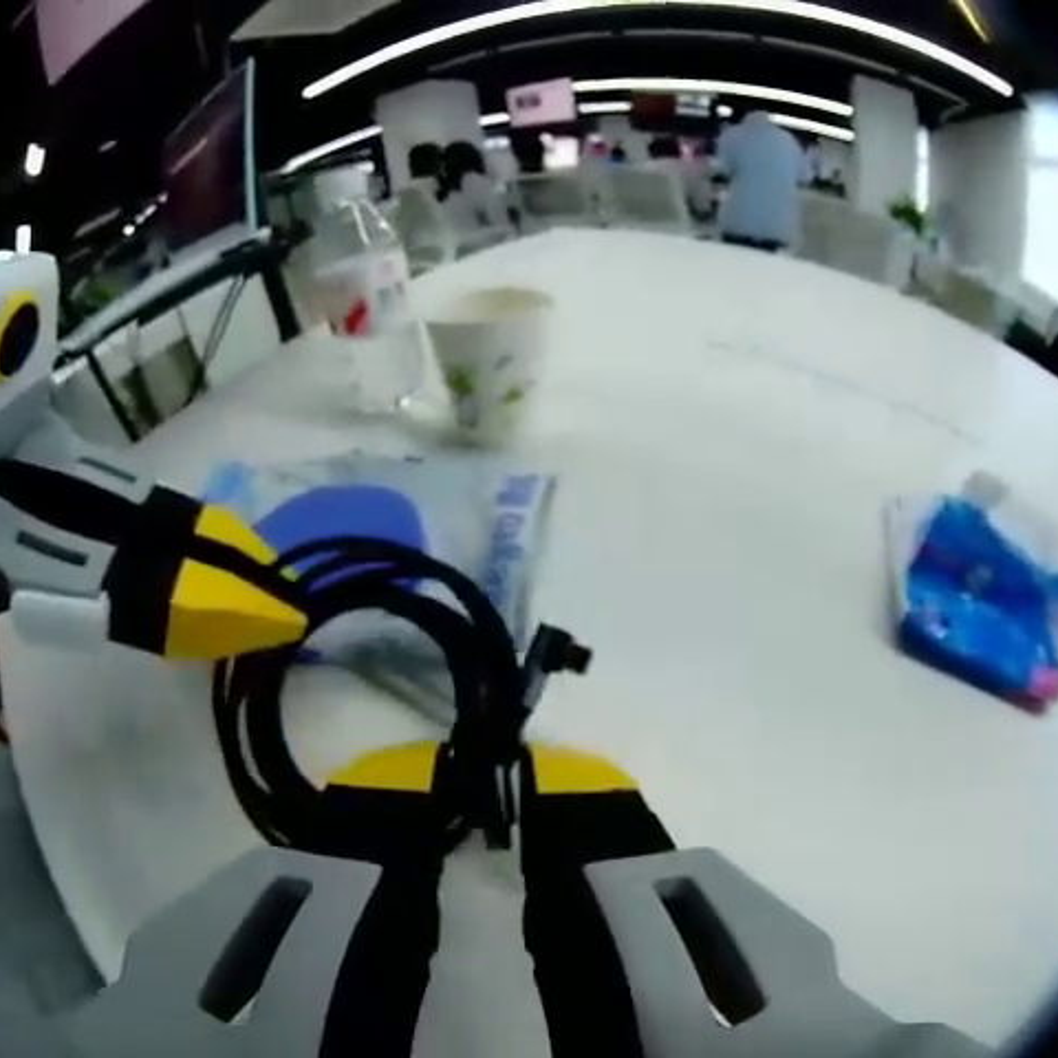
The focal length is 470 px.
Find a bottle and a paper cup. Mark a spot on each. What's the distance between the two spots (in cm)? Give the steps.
Bottle: pixel (358, 254), depth ≈ 24.5 cm
Paper cup: pixel (486, 331), depth ≈ 21.7 cm
Offset across the image ≈ 10.6 cm
Depth offset = 24.5 - 21.7 = 2.8 cm
Distance = √(offset across the image² + depth offset²) = √(10.6² + 2.8²) = 11.0 cm
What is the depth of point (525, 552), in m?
0.184
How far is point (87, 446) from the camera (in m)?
0.130
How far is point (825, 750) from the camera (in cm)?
12.0
